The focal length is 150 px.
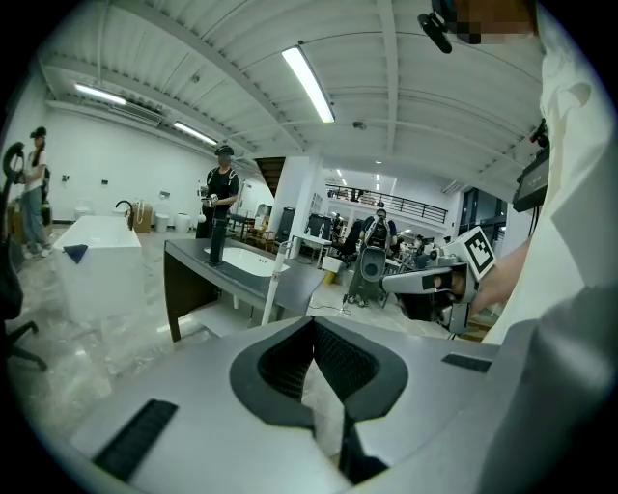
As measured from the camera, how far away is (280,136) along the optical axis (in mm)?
2825

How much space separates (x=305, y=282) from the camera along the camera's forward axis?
62.0 cm

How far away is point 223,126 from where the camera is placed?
2.497 meters

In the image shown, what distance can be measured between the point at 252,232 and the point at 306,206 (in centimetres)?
157.5

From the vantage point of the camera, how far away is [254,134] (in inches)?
112.32

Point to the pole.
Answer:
(273, 286)

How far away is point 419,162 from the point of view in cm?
214.0

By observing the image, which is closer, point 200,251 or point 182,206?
point 200,251

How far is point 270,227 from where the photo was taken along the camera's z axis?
11.741 ft

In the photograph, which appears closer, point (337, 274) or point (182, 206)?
point (337, 274)

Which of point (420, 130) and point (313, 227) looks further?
point (313, 227)

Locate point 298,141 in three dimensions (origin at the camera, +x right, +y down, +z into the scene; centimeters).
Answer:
(-24.1, -230.6, 275.5)

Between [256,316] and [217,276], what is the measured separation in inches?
25.85

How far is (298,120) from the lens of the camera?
215.2 centimetres

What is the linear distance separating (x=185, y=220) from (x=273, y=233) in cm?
287.2

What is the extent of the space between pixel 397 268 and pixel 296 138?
320.6 centimetres

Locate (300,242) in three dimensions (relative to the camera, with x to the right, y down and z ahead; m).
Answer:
(-0.196, -0.093, 3.094)

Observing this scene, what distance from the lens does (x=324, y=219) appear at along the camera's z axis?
123.55 inches
